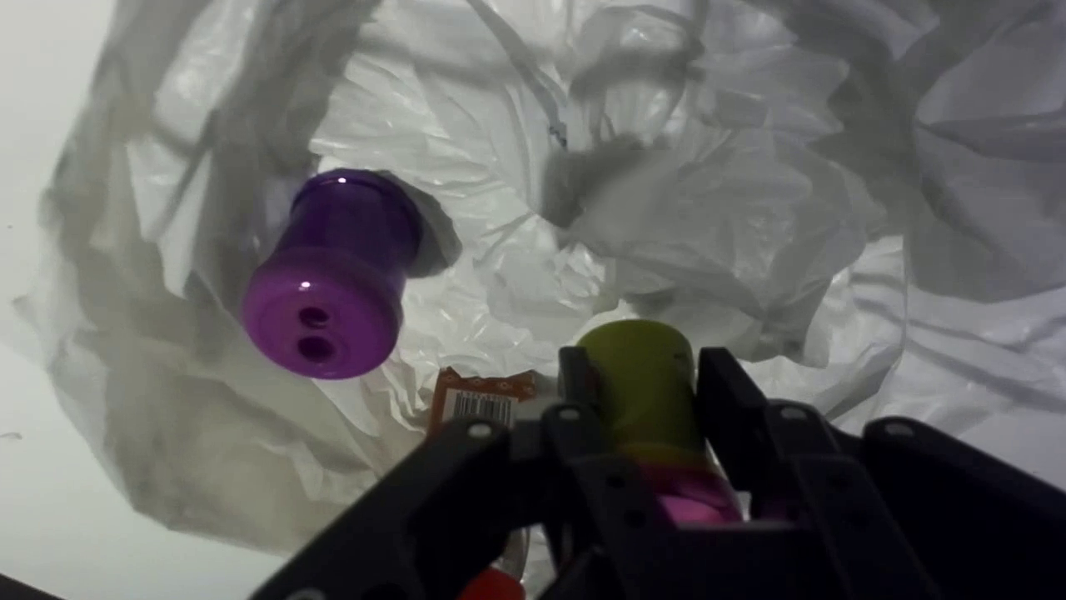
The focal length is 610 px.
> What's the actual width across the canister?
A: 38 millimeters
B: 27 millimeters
A: 38 millimeters
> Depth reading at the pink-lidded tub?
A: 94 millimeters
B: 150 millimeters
B: 150 millimeters
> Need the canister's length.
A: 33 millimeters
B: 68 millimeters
B: 68 millimeters
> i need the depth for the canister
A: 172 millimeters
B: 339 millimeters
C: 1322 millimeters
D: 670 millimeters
A: 172 millimeters
